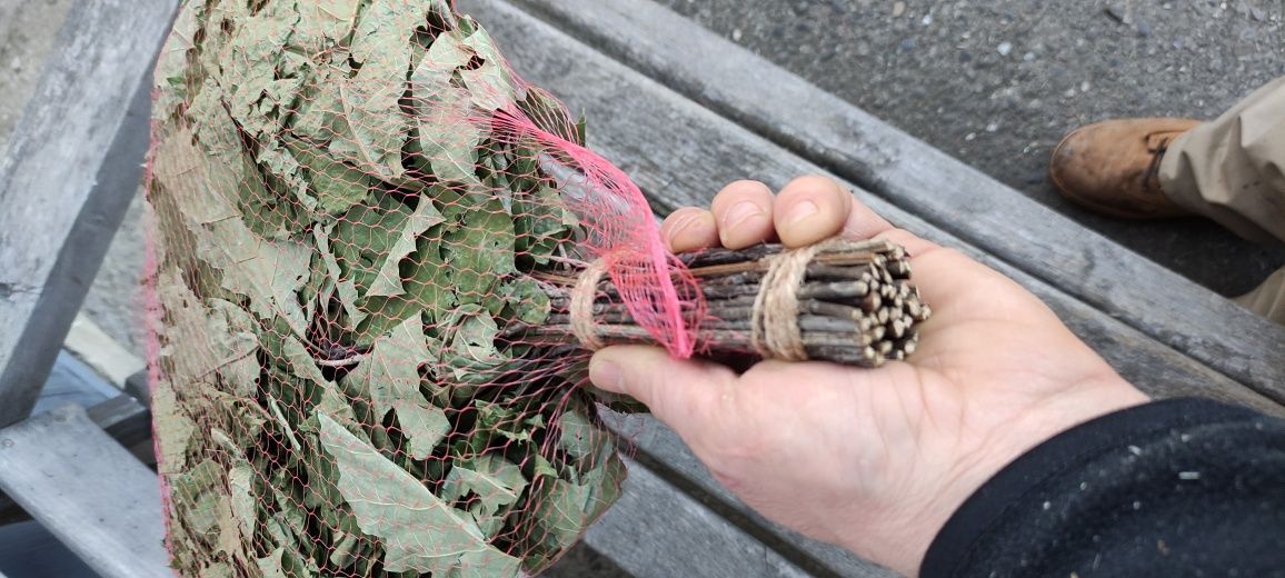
[INFO] pixel <77, 108>-to-brown leather boot near <1118, 166> depth gap: 7.8 inches
[INFO] depth of pixel <41, 320>: 35.4 inches
[INFO] pixel <1067, 494>-to-pixel <1191, 169> depth gap: 21.9 inches
[INFO] distance from the brown leather boot near <1118, 166> to pixel <1191, 169>: 2.7 inches
